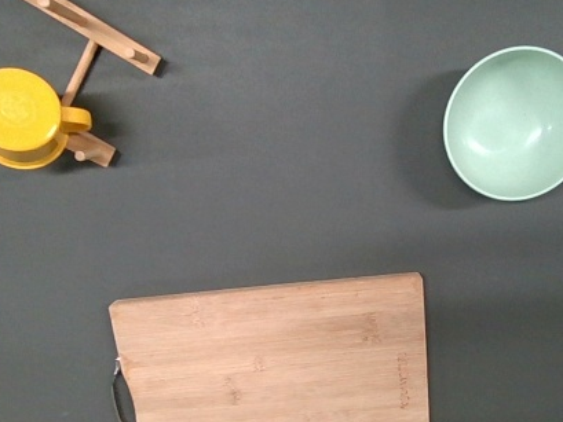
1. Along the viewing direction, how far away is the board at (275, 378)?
I'd say 566mm.
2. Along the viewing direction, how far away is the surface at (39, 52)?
I'd say 538mm.
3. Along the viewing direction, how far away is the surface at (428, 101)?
I'd say 523mm.
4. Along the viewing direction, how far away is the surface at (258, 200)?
I'd say 549mm.
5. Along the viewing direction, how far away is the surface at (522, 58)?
I'd say 481mm.
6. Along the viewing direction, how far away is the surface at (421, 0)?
I'd say 509mm.
